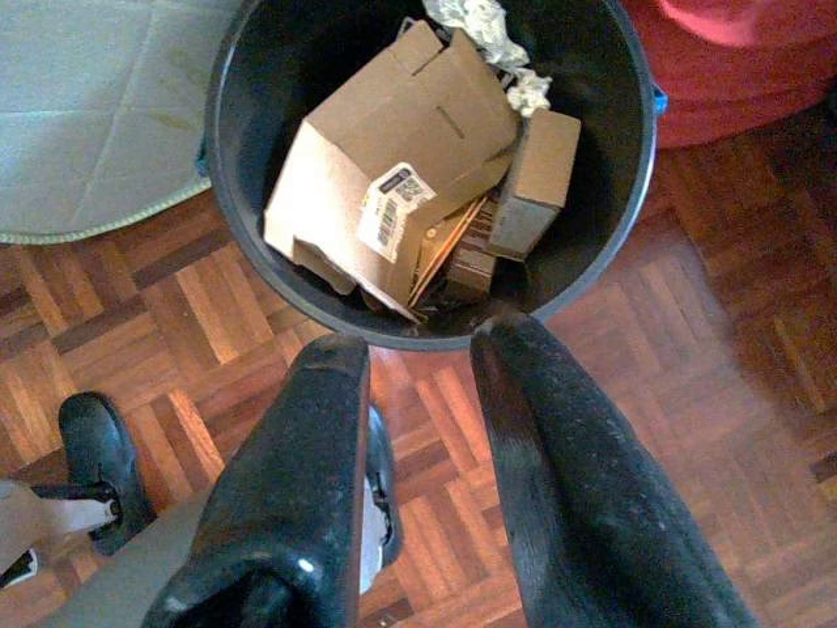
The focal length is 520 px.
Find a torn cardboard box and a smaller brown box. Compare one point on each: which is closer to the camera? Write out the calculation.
Torn cardboard box: pixel (411, 140), depth ≈ 44.3 cm
Smaller brown box: pixel (532, 199), depth ≈ 39.3 cm
Compare the depths: 39.3 < 44.3
Answer: smaller brown box
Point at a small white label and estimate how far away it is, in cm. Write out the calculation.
Position in the image: (399, 192)
Edge pixels: (368, 246), (413, 172)
Apparent size = √((413 − 368)² + (246 − 172)²) = 87 px
Real size ≈ 7.9 cm
Distance = focal length × real size / apparent size = 520 × 7.9 / 87 = 47.2 cm
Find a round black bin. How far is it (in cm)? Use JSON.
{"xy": [289, 52], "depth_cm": 39.1}
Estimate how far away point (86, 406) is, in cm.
61.7
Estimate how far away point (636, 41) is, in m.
0.325
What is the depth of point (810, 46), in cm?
43.5
